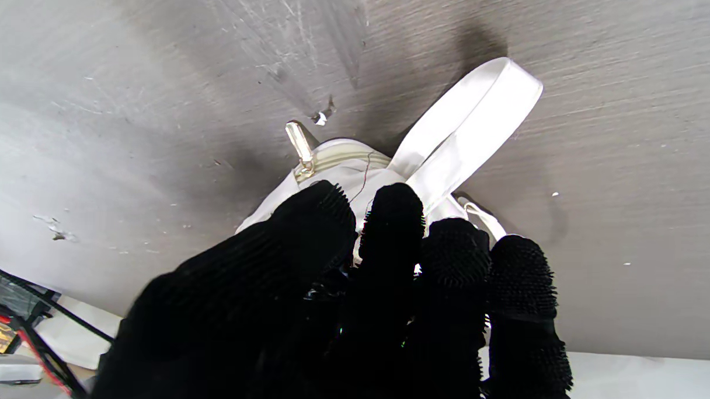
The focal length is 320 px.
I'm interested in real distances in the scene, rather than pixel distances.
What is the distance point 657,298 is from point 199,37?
0.464 metres

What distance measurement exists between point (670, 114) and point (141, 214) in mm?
483

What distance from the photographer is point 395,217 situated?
4.22 inches

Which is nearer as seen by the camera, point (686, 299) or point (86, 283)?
point (686, 299)

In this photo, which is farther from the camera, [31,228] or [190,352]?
[31,228]

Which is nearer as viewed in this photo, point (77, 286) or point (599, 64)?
point (599, 64)

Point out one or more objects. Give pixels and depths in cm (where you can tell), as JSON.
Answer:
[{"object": "pouch", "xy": [339, 163], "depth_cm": 22.6}, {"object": "white strap", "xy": [468, 128]}]

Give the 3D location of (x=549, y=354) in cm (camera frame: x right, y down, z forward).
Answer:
(6.0, 4.8, 9.7)

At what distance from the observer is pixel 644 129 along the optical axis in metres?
0.177

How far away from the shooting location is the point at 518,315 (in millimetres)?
100

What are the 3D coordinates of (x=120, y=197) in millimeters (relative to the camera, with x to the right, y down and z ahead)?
(-267, -2, 356)

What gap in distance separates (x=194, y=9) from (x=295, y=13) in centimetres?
5.5

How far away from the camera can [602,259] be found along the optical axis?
11.25 inches

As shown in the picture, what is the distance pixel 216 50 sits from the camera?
0.185 m

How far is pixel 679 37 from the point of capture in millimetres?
140

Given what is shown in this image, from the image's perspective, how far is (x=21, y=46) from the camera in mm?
206

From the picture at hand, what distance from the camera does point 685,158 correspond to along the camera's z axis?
0.612 ft

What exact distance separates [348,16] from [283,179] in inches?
5.87
